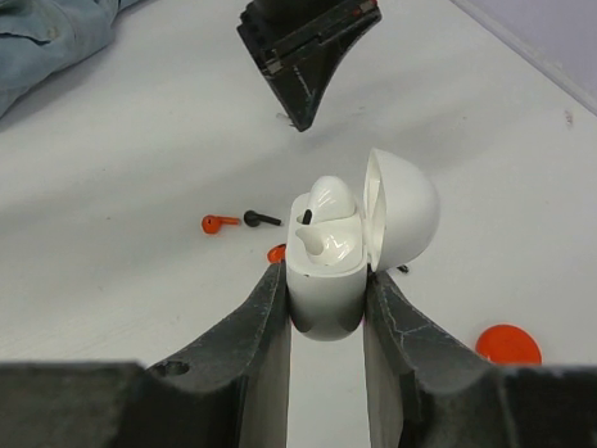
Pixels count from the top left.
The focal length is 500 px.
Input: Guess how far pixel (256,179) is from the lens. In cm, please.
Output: 47.6 centimetres.
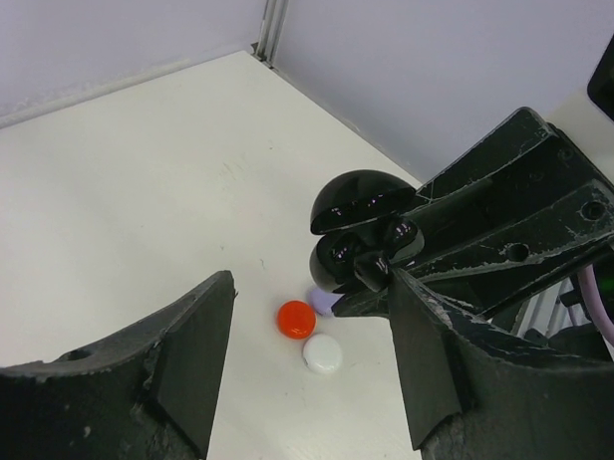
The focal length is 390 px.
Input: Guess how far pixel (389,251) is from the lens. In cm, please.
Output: 15.1 centimetres.
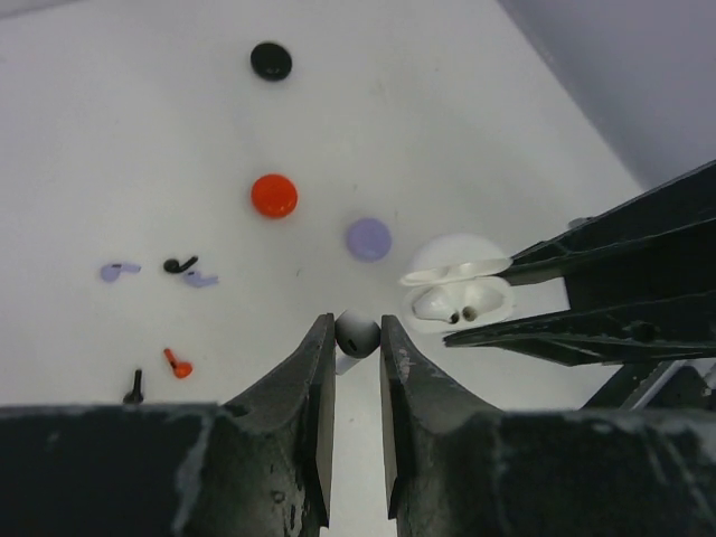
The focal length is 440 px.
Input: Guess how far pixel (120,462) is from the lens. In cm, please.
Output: 3.2 centimetres.
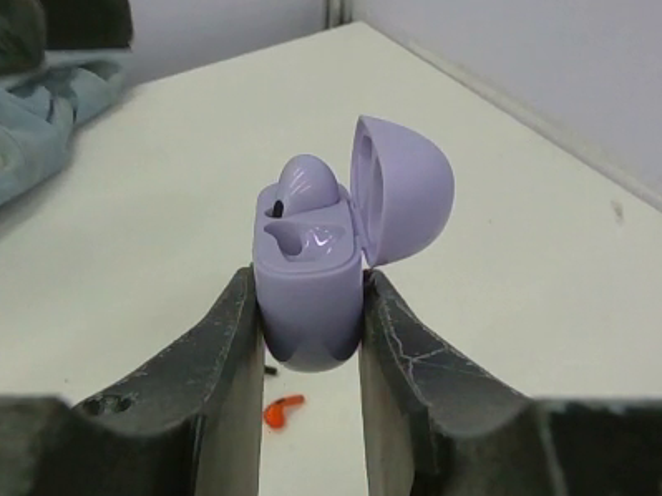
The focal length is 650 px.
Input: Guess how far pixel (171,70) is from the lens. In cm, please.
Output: 81.2 centimetres.
